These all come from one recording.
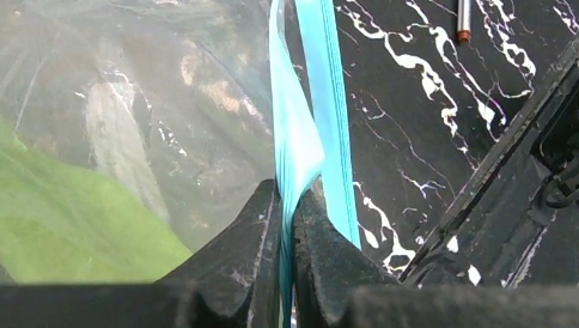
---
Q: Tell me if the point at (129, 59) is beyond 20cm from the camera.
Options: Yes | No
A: Yes
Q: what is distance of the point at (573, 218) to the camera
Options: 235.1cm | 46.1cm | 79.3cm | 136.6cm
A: 46.1cm
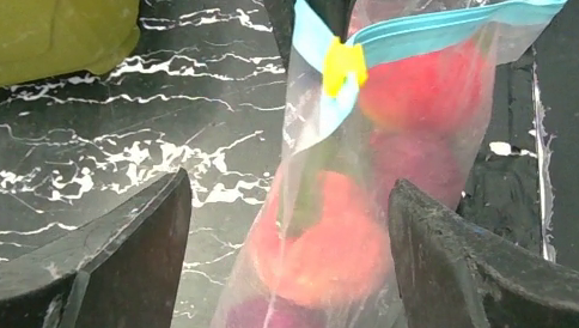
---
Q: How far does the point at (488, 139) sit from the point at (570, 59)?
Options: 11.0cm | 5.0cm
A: 11.0cm
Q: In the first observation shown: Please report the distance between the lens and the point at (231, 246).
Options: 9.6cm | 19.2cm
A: 9.6cm
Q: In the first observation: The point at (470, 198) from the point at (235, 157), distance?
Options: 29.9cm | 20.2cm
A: 20.2cm
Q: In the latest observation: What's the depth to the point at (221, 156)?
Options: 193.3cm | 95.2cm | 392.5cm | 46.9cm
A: 46.9cm
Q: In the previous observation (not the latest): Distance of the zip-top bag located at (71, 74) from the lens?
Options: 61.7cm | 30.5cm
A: 30.5cm
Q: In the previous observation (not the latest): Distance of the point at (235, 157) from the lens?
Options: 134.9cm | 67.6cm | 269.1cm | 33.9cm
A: 33.9cm
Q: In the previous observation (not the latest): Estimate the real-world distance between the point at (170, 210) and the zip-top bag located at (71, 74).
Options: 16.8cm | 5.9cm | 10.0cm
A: 10.0cm
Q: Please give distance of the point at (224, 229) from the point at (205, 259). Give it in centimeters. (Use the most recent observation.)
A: 2.9cm
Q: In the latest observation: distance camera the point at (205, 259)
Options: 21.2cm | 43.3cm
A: 43.3cm
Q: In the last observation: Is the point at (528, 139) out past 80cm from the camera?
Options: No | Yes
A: No
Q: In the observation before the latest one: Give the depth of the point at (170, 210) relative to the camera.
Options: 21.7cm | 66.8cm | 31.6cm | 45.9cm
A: 31.6cm
